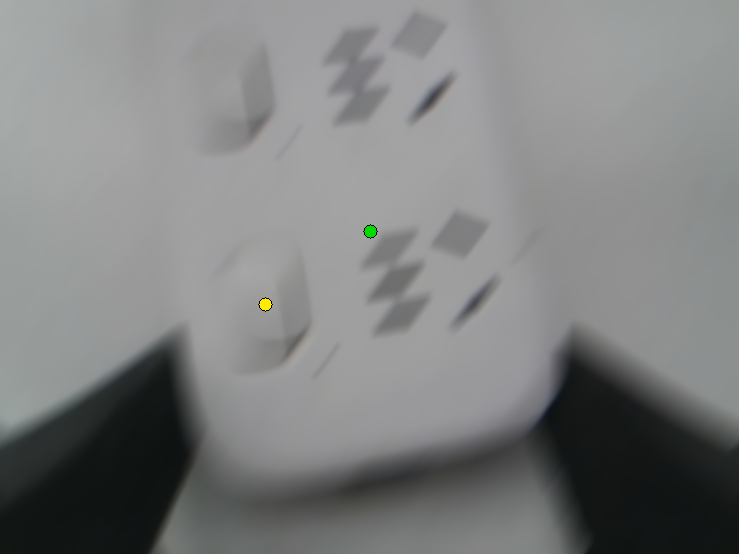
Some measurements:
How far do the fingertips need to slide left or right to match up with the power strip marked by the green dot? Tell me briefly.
0.1 centimetres left or so.
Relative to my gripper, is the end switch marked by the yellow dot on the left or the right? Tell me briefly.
From what I can see, left.
